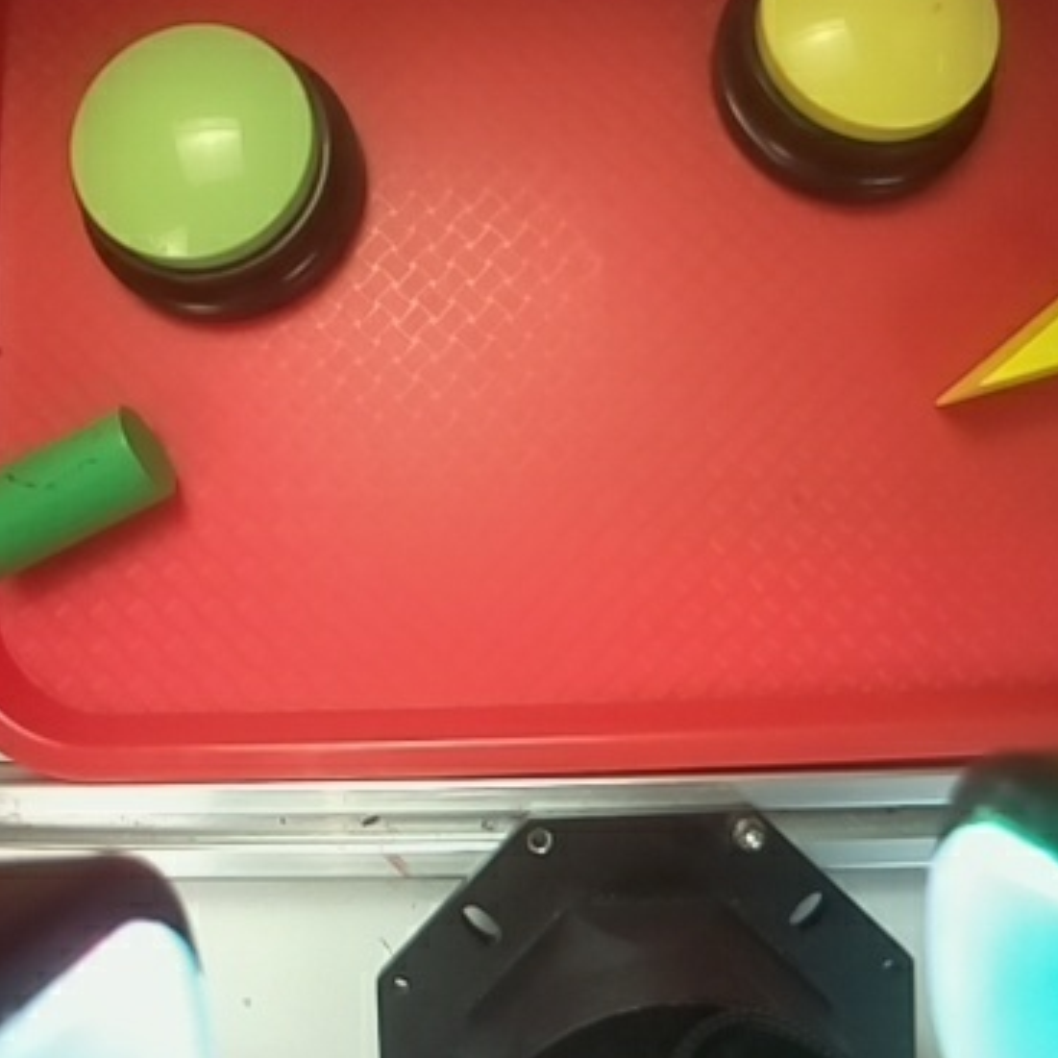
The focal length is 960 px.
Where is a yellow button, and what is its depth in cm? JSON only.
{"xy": [869, 38], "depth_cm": 26.1}
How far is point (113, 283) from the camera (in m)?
0.30
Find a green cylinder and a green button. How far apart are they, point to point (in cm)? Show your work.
Green cylinder: pixel (56, 494), depth ≈ 26.2 cm
Green button: pixel (206, 159), depth ≈ 26.3 cm
Offset across the image ≈ 10.3 cm
Depth offset = 26.3 − 26.2 = 0.1 cm
Distance = √(offset across the image² + depth offset²) = √(10.3² + 0.1²) = 10.3 cm
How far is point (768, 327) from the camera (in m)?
0.30
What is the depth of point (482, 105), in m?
0.30
